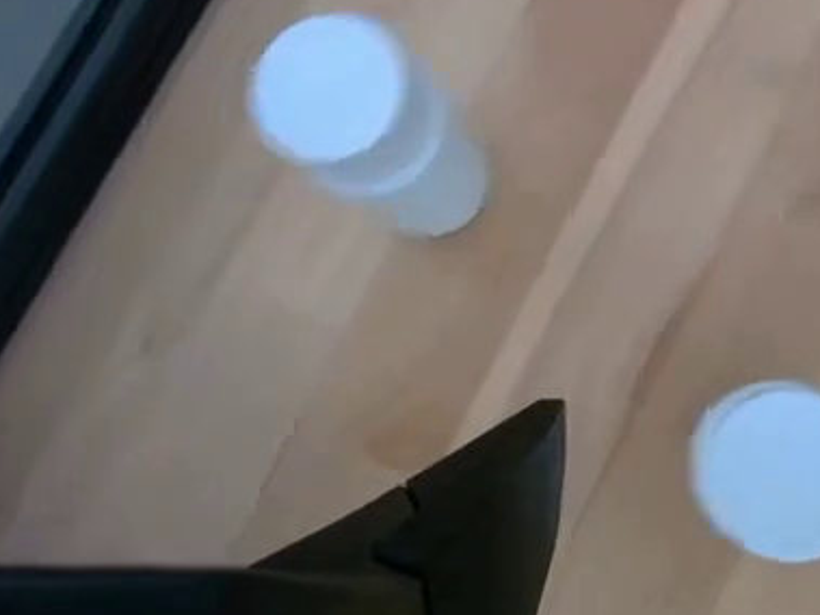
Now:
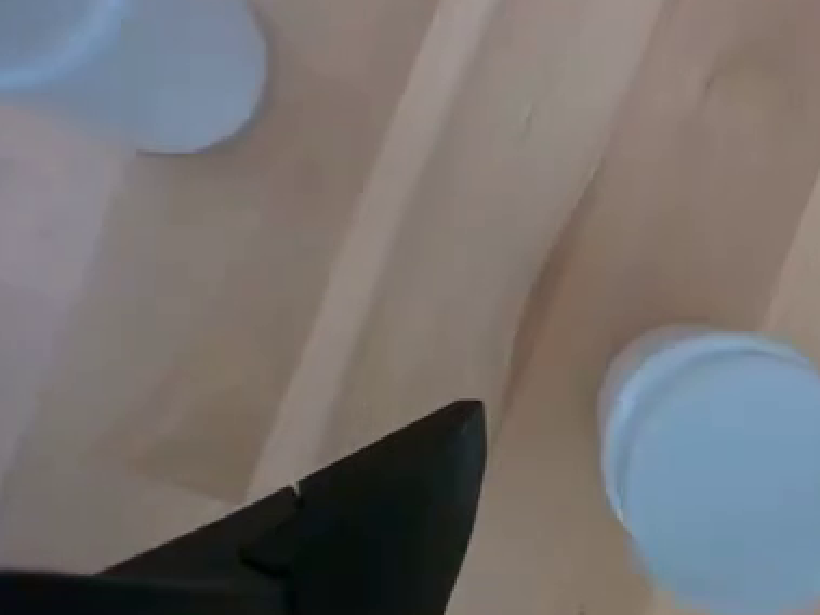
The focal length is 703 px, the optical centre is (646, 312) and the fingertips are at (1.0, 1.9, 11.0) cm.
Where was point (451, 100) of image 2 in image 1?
[609, 210]
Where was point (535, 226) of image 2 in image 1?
[660, 301]
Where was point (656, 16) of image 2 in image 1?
[760, 157]
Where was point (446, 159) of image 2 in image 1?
[602, 250]
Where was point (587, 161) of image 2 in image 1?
[701, 256]
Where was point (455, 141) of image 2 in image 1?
[609, 238]
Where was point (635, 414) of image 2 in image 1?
[714, 441]
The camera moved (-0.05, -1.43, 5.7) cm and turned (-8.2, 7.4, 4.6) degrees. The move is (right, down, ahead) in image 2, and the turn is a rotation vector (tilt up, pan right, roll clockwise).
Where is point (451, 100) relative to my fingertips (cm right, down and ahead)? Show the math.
Match in image 1: (609, 210)
Lens distortion: small
Without the rotation = (609, 210) rotated by (8.2, -7.4, -4.6) degrees = (501, 109)
Parallax in x = 501 - 451 = 50 px
Pixels from centre = 501 - 646 = -145 px
Depth = (focal length · move right - pixels from centre · move ahead) / parallax = (703 · (-0.05) - (-145) · 5.7) / 50 = (-35.15 - (-826.5)) / 50 = 791.35 / 50 = 15.8 cm
Right of the camera = (x - centre x) · depth / focal length = (451 - 646) · 15.8 / 703 = -4.4 cm
Down from the camera = (y - centre y) · depth / focal length = (100 - 312) · 15.8 / 703 = -4.8 cm
Offset = (right, down, depth) - fingertips = (-4.4, -4.8, 15.8) - (1.0, 1.9, 11.0) = (-5.4, -6.7, 4.8) cm
Between the fingers? no
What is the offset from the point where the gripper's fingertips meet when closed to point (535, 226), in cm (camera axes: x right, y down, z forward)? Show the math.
Match in image 1: (660, 301)
Lens distortion: small
Without the rotation = (660, 301) rotated by (8.2, -7.4, -4.6) degrees = (563, 202)
Parallax in x = 563 - 535 = 28 px
Pixels from centre = 563 - 646 = -83 px
Depth = (focal length · move right - pixels from centre · move ahead) / parallax = (703 · (-0.05) - (-83) · 5.7) / 28 = (-35.15 - (-473.1)) / 28 = 437.95 / 28 = 15.6 cm
Right of the camera = (x - centre x) · depth / focal length = (535 - 646) · 15.6 / 703 = -2.5 cm
Down from the camera = (y - centre y) · depth / focal length = (226 - 312) · 15.6 / 703 = -1.9 cm
Offset = (right, down, depth) - fingertips = (-2.5, -1.9, 15.6) - (1.0, 1.9, 11.0) = (-3.5, -3.8, 4.6) cm
Between the fingers? no
